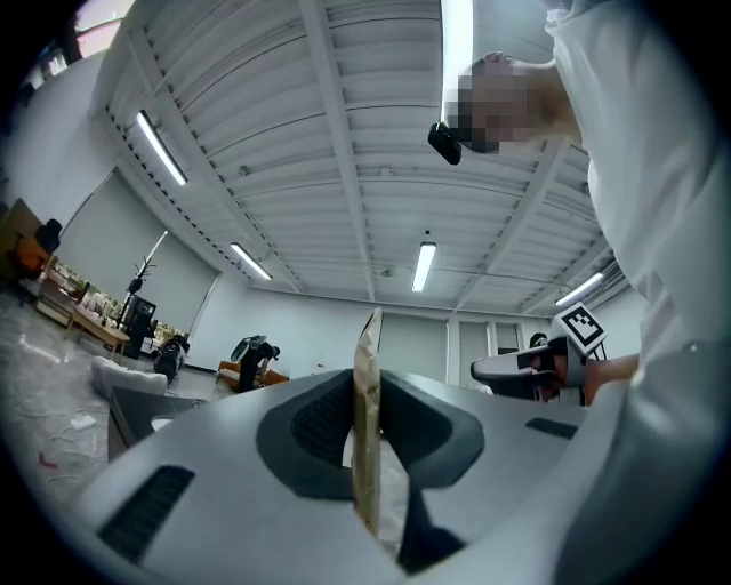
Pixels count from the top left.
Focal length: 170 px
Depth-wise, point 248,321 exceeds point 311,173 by 2.48m.
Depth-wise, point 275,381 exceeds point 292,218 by 0.82m.
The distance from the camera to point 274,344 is 3.82m.
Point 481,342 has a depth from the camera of 3.56m.
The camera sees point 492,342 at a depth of 3.42m.
